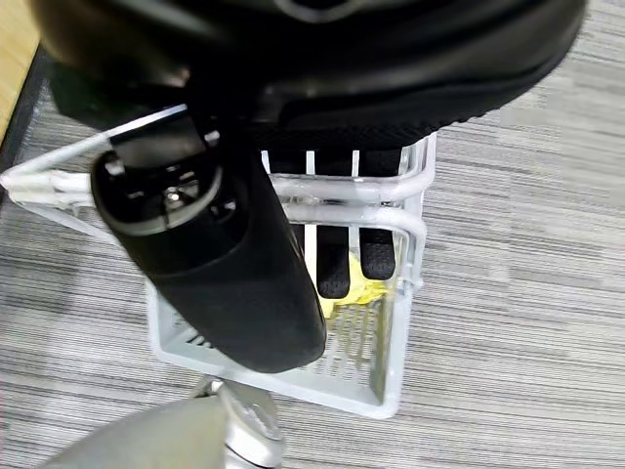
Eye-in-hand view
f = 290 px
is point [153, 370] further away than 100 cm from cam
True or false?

false

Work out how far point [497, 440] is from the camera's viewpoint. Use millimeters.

577 mm

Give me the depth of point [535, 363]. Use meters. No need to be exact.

0.61 m

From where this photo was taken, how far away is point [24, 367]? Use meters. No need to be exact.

0.56 m

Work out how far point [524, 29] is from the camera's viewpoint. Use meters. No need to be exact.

0.04 m

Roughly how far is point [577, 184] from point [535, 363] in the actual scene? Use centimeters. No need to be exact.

43 cm

